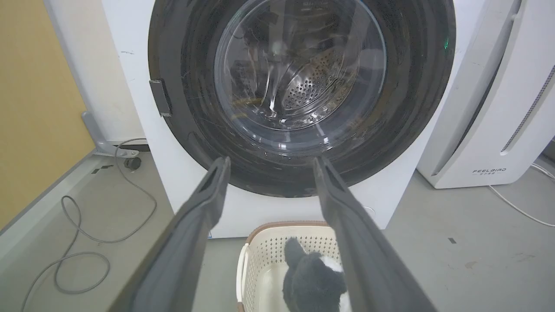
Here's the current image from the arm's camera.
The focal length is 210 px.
At what distance from the camera does the surface at 354,62 appear?
=> 404 millimetres
Estimate the camera's range to the surface at 426,117.
=> 377 millimetres
The surface at 435,207 vs the surface at 414,260: is the first one farther from the camera? Write 1 for yes and 0 for no.
=> 1
